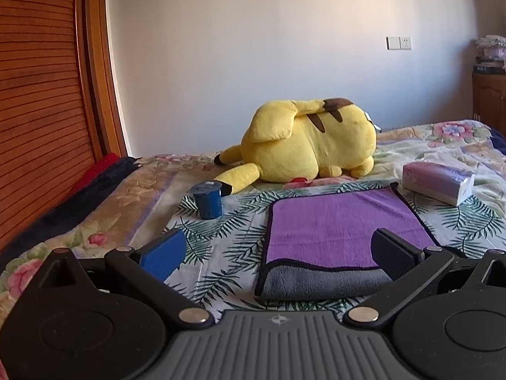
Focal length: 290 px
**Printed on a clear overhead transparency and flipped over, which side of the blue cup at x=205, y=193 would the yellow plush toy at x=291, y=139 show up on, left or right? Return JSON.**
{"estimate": "left"}

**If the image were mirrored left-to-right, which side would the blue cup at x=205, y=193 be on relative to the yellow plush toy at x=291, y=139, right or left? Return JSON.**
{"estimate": "right"}

